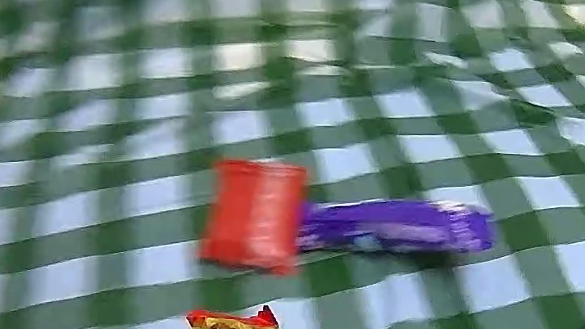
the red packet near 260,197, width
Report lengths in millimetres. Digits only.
51
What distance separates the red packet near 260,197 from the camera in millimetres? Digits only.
362
